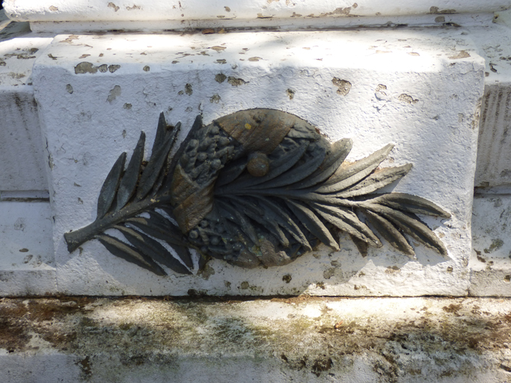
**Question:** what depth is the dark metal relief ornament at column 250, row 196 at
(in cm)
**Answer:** About 121 cm.

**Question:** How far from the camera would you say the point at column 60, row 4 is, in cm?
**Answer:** About 129 cm.

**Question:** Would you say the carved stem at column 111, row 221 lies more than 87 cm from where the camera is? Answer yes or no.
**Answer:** Yes.

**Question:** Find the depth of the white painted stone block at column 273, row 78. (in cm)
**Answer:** About 118 cm.

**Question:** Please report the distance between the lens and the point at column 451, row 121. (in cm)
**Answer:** About 119 cm.

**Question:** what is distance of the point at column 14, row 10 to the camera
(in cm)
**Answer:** About 129 cm.

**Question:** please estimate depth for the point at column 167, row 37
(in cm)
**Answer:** About 129 cm.

